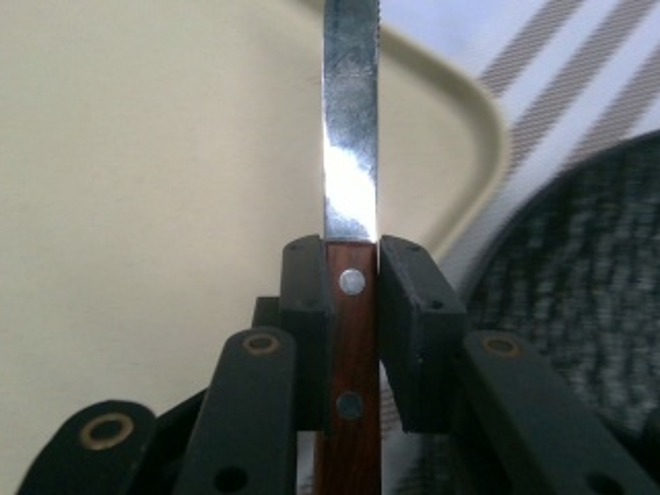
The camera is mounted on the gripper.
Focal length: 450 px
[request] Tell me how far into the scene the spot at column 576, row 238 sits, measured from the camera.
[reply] Roughly 0.14 m
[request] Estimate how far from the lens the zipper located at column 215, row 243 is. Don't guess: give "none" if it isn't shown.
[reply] none
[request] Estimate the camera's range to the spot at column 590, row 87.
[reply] Roughly 0.18 m
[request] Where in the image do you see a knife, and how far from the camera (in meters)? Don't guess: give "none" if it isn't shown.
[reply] column 349, row 217, 0.10 m
